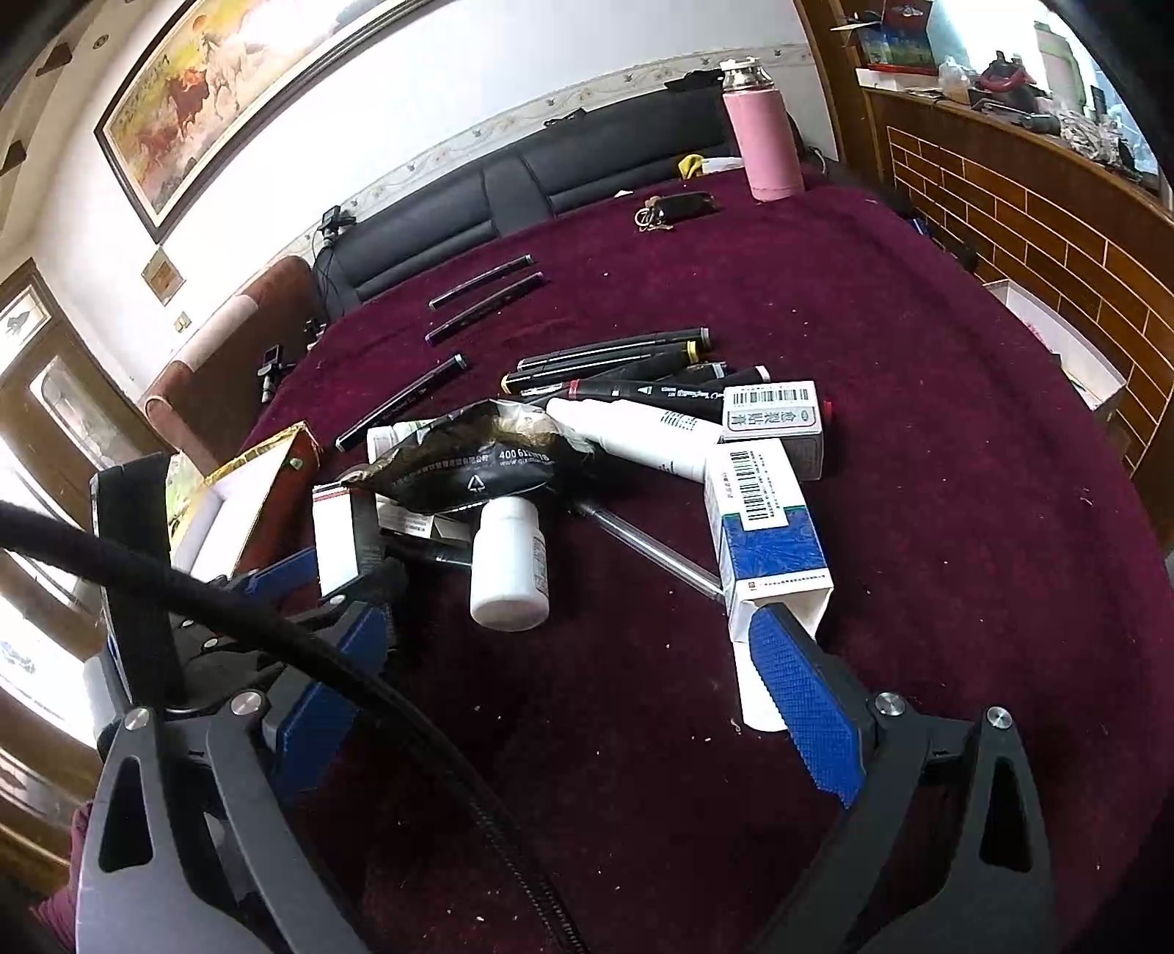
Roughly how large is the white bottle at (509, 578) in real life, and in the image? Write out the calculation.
Actual size ≈ 6.5 cm
Endpoints: (509, 497), (509, 632)
Apparent size = 632 − 497 = 135 px
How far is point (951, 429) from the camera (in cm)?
17.1
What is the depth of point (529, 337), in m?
0.39
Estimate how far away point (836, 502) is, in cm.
18.2
